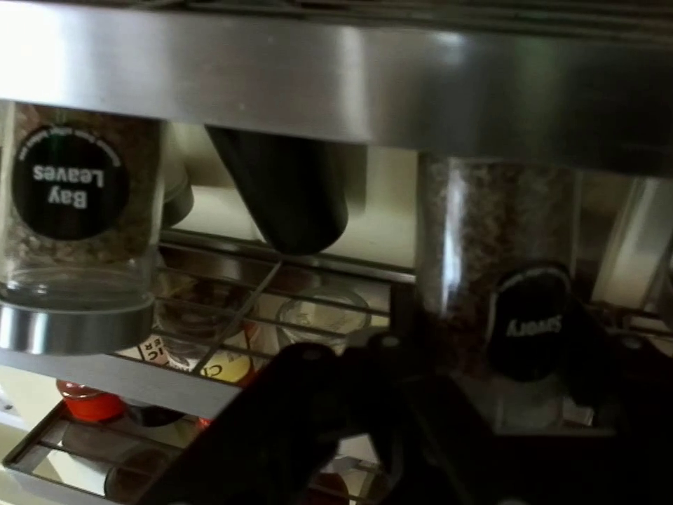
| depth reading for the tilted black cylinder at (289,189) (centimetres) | 18.5 |
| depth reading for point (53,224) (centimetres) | 14.7 |
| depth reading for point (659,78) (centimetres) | 8.5 |
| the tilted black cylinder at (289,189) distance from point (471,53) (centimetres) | 10.1 |
